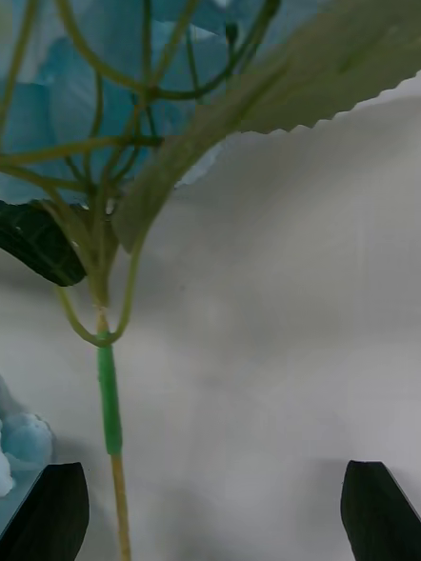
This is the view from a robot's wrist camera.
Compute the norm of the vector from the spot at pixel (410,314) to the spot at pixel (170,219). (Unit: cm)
8.4 centimeters

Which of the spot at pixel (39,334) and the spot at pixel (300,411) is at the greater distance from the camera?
The spot at pixel (39,334)

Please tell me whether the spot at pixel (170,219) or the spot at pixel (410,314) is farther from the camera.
The spot at pixel (170,219)

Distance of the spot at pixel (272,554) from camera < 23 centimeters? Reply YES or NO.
YES

